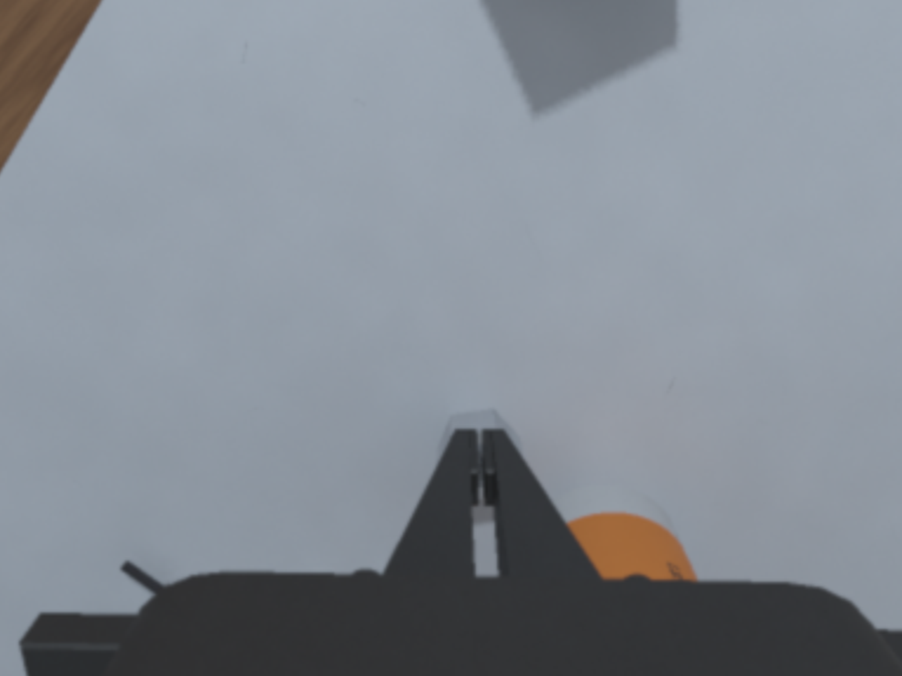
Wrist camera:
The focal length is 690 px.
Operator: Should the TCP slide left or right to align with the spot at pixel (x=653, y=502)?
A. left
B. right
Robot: B. right
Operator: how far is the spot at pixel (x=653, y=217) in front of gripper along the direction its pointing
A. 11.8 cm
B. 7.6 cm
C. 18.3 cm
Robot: B. 7.6 cm
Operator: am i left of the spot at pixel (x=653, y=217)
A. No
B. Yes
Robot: B. Yes
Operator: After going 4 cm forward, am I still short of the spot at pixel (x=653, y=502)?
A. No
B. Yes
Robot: B. Yes
